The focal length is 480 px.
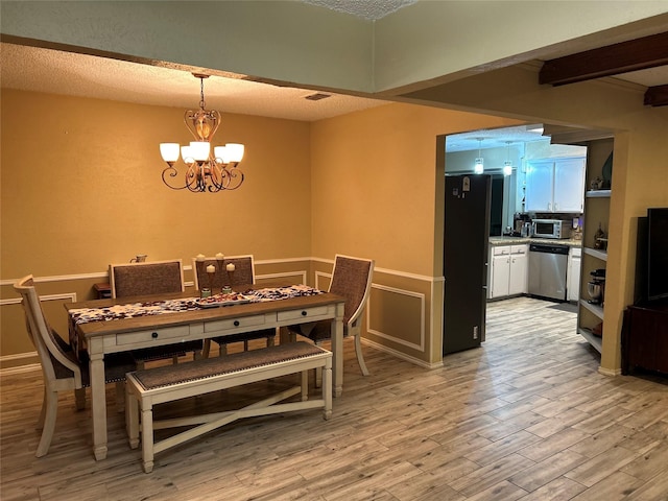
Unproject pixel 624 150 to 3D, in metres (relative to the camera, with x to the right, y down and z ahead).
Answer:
(2.46, -0.84, 4.04)

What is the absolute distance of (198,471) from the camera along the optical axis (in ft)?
8.94

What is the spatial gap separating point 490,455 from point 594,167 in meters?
3.74

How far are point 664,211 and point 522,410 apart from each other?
7.26 ft

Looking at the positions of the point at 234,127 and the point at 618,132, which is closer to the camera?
the point at 618,132

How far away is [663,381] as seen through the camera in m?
4.09

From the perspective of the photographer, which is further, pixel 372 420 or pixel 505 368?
pixel 505 368

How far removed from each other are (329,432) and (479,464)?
96 cm

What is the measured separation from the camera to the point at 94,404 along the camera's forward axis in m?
2.79

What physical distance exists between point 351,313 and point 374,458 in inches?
56.3

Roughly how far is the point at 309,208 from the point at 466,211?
1.98 meters

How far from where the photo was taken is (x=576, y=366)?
4.45 m

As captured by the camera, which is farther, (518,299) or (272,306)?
(518,299)

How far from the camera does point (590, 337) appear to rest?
488 cm

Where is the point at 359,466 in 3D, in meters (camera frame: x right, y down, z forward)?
(0.15, 1.25, 2.77)

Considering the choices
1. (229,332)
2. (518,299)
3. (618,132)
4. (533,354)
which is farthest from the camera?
(518,299)

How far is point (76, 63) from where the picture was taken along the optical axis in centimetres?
326

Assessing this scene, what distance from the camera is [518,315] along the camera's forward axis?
21.0ft

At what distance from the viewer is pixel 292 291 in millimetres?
3879

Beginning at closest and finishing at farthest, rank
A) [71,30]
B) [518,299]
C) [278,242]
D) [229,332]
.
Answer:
[71,30] → [229,332] → [278,242] → [518,299]

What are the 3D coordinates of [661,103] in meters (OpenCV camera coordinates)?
(2.77, -1.24, 4.05)

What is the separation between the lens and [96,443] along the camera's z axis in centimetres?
281

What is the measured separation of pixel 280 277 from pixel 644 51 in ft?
13.4
